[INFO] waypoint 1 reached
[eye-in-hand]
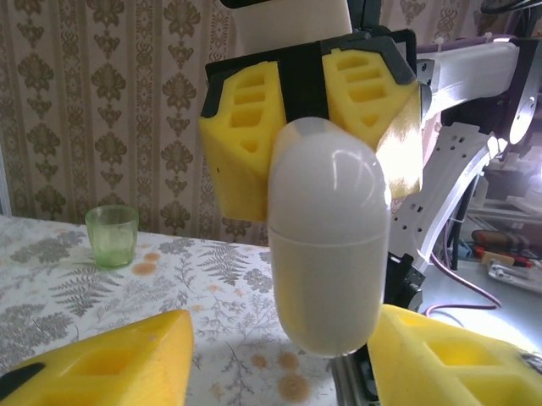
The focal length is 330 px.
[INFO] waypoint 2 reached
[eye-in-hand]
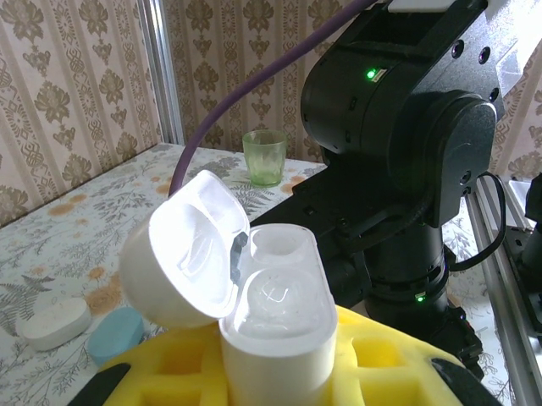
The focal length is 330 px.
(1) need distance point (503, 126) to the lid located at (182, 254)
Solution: Approximately 73.7 cm.
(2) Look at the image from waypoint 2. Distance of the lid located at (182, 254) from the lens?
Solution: Approximately 6.1 cm.
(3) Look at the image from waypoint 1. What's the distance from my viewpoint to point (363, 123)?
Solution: Approximately 8.5 cm.
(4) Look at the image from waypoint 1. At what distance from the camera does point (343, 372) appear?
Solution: Approximately 42.7 cm.
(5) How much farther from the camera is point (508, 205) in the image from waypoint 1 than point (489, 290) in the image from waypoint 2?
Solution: 78.8 cm.
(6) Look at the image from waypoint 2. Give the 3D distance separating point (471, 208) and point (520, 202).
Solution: Approximately 8.7 cm.
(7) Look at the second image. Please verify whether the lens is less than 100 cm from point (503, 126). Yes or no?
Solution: Yes.
